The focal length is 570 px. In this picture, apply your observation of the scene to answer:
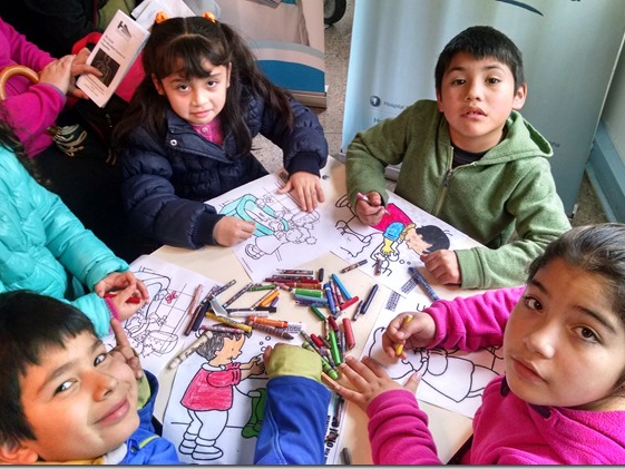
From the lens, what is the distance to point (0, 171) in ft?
3.70

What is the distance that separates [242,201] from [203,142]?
0.22m

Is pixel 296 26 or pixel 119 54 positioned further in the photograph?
pixel 296 26

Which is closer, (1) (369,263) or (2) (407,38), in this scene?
(1) (369,263)

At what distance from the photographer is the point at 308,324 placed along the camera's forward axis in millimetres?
1065

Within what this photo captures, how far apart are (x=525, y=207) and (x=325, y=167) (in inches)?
19.4

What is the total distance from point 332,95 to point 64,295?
1.89 metres

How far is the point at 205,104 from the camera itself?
1351 millimetres

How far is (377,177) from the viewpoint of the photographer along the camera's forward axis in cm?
136

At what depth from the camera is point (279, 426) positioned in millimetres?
876

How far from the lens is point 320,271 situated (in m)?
1.16

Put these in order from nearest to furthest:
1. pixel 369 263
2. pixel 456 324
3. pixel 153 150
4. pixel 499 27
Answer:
1. pixel 456 324
2. pixel 369 263
3. pixel 153 150
4. pixel 499 27

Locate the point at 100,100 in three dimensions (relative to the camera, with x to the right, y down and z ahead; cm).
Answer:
(-59, -37, 157)

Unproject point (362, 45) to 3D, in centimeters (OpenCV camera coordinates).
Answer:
(19, -71, 213)

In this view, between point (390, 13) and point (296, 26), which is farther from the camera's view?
point (296, 26)

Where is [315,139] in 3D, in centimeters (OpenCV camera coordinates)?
(1, -25, 152)

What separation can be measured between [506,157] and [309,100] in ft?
5.16

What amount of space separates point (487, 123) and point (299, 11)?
135cm

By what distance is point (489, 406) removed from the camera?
884mm

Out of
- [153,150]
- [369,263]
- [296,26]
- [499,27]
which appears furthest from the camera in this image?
[296,26]

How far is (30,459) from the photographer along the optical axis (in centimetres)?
81

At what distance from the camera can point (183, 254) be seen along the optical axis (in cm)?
122

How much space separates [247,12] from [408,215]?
1499 mm
